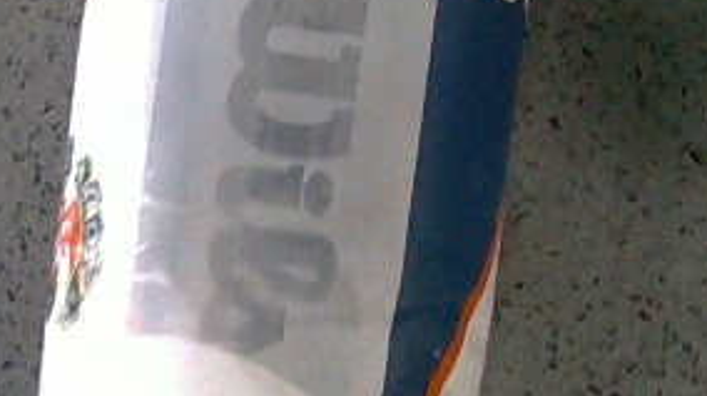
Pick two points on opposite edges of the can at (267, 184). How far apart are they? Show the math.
True span ≈ 5.9 cm
Edges: (71, 163), (499, 210)
Apparent span = sqrt((499 - 71)^2 + (210 - 163)^2) = 431 px
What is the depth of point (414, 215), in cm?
12.5
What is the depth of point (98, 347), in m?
0.130
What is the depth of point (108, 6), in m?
0.134
